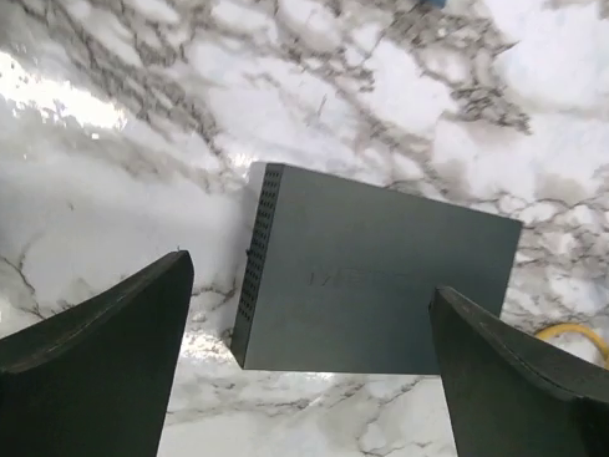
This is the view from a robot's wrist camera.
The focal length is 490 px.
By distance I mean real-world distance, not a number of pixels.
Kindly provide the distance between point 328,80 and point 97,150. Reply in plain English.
distance from point 328,80 to point 97,150 is roughly 117 millimeters

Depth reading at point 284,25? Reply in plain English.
The camera is separated from point 284,25 by 241 millimeters.

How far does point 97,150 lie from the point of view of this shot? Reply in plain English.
Point 97,150 has a depth from the camera of 217 millimeters.

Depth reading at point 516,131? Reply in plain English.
The range from the camera to point 516,131 is 309 millimeters.

